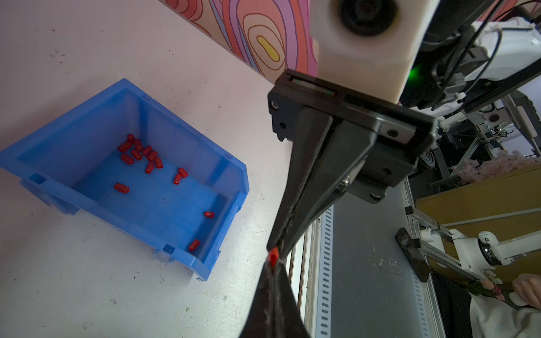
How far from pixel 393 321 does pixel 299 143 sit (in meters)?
0.590

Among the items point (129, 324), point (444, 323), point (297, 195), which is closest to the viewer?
point (297, 195)

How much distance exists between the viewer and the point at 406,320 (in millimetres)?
492

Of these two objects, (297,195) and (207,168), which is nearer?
(297,195)

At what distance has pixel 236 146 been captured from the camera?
0.448 metres

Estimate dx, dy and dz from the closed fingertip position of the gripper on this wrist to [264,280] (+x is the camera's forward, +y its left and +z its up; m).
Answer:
(-0.014, 0.003, 0.004)

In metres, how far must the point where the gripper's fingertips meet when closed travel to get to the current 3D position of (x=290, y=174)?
0.050

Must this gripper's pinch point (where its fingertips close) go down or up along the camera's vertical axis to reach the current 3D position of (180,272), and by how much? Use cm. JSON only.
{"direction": "down", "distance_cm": 10.5}

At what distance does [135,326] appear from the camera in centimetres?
24.9

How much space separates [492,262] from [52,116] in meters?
1.281

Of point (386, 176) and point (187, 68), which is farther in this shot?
point (187, 68)

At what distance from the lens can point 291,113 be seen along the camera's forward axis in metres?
0.134

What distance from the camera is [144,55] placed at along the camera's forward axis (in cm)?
42.6

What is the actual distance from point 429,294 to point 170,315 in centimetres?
72.8

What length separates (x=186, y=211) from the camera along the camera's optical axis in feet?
1.101

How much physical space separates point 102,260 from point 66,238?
0.051 metres

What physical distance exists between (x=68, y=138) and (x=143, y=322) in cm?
23.7

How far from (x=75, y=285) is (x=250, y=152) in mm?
343

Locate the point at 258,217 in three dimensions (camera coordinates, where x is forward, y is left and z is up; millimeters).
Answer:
(404, 28, -103)

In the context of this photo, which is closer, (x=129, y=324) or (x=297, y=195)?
(x=297, y=195)

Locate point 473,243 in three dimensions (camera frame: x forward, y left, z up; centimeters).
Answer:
(72.4, -77.5, -27.8)

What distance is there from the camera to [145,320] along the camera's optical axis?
25.6 centimetres

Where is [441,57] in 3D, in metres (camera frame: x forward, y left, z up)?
(0.177, -0.159, 0.095)

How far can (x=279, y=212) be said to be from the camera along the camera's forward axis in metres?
0.109

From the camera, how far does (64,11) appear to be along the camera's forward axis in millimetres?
375

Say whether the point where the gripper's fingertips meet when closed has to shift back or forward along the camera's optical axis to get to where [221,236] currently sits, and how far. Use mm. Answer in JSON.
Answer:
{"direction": "forward", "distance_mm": 196}

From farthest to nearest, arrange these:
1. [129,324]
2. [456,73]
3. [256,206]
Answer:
1. [256,206]
2. [129,324]
3. [456,73]
